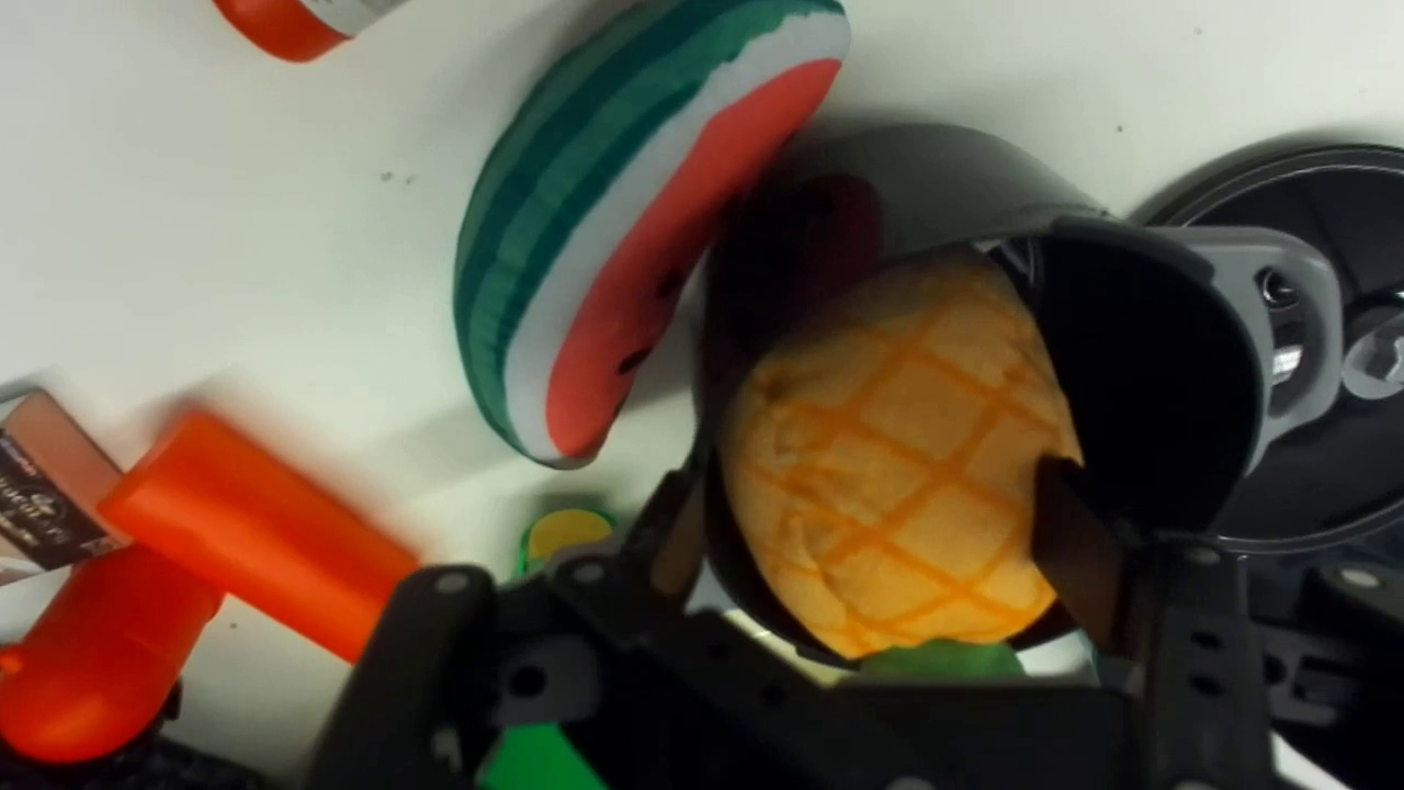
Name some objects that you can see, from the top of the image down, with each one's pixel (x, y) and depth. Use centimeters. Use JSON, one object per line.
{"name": "watermelon slice plush toy", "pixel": [585, 226], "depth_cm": 16.1}
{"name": "small brown box", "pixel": [53, 476], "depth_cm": 22.4}
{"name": "black pot lid", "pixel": [1337, 478], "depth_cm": 24.3}
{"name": "orange plastic bottle", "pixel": [214, 501], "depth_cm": 22.1}
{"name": "orange plastic bottle", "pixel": [104, 658], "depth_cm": 22.8}

